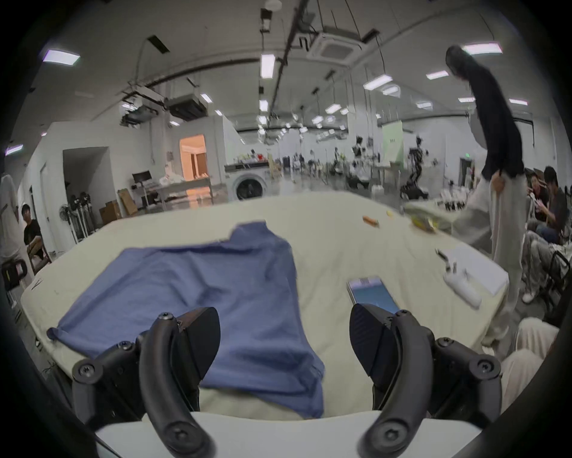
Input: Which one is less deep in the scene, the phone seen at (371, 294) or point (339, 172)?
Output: phone seen at (371, 294)
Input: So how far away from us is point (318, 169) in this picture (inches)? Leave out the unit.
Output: 333.1
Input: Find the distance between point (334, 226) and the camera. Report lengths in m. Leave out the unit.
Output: 0.610
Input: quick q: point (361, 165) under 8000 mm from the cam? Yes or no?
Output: yes
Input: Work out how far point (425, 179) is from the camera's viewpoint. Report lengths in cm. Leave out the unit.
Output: 349.2
